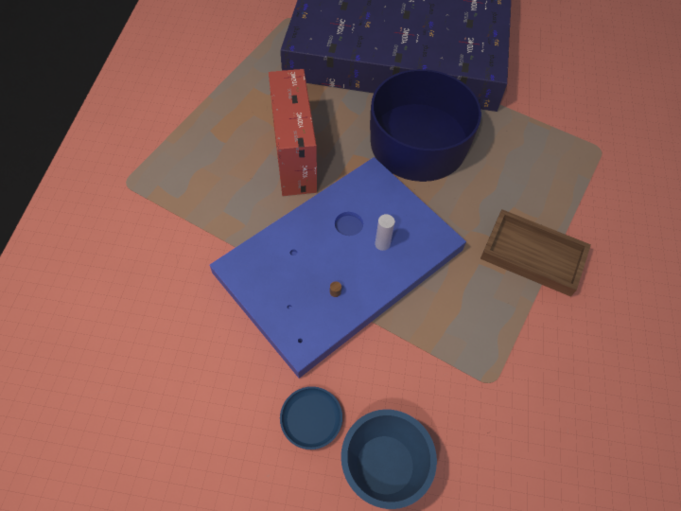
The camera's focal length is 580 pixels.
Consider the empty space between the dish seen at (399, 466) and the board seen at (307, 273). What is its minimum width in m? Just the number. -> 0.065
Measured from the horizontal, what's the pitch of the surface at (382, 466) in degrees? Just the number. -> 0
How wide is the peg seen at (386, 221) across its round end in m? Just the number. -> 0.014
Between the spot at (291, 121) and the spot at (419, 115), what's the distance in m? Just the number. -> 0.168
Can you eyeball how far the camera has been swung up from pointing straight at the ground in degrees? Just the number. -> 30
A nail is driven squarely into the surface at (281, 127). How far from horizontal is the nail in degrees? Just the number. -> 90
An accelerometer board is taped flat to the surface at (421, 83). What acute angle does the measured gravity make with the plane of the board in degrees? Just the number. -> 2
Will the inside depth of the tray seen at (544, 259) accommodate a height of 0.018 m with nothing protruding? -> nope
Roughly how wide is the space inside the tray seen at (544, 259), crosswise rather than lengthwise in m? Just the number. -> 0.045
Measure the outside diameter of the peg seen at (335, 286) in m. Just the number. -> 0.010
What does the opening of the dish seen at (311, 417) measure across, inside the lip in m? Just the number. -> 0.048
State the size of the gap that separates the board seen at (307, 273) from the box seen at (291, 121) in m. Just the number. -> 0.010
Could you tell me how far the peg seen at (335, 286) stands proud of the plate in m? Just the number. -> 0.011
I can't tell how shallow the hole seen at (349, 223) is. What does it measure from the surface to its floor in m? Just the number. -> 0.007
